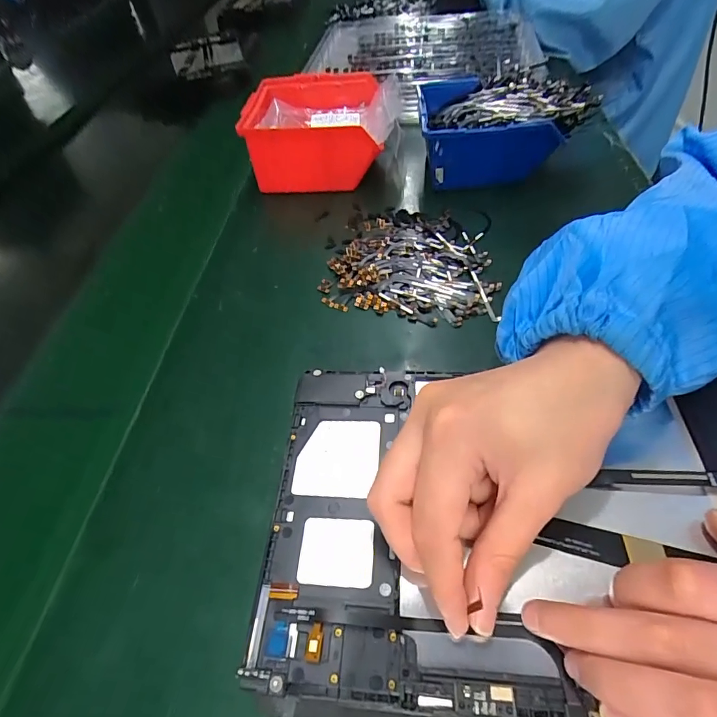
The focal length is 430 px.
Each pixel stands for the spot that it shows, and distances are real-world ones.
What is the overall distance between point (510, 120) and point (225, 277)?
271 millimetres

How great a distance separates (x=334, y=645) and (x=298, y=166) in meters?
0.375

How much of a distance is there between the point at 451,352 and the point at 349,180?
0.219 meters

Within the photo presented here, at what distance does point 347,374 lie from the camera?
9.82 inches

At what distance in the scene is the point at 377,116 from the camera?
0.406 m

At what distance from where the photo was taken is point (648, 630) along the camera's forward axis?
13.4cm

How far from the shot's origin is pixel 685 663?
0.127 m

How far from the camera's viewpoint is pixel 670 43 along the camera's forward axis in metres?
0.583

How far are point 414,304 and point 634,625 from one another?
22.5cm

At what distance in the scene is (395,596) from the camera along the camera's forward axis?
0.176m

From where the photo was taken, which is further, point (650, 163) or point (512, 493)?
point (650, 163)

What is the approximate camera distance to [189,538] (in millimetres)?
225

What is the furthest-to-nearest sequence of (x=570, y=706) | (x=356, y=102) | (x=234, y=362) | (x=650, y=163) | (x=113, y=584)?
(x=650, y=163), (x=356, y=102), (x=234, y=362), (x=113, y=584), (x=570, y=706)

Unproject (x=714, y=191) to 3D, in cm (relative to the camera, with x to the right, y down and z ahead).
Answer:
(19.2, -9.0, 23.1)

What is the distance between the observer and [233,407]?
0.930ft

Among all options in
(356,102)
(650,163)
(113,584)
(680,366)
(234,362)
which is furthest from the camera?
(650,163)

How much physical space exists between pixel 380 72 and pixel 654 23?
37.4 centimetres

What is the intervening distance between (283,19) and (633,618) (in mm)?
862

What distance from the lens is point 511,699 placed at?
15.2 cm

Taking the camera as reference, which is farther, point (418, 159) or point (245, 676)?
point (418, 159)

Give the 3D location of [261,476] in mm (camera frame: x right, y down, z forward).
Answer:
(-56, 68, 246)

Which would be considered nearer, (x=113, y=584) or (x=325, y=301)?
(x=113, y=584)

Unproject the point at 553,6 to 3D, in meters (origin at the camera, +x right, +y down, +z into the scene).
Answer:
(0.229, -0.413, 0.501)
